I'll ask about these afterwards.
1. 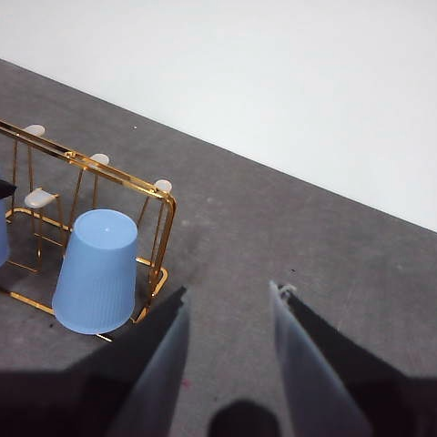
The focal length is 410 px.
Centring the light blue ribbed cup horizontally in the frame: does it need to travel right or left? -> right
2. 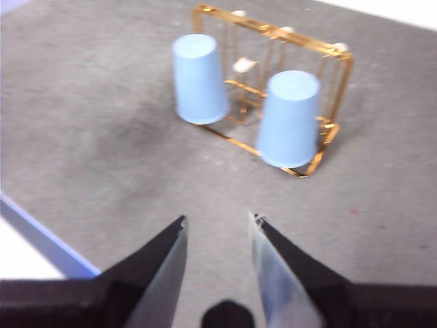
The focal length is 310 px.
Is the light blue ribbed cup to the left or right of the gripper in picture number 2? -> right
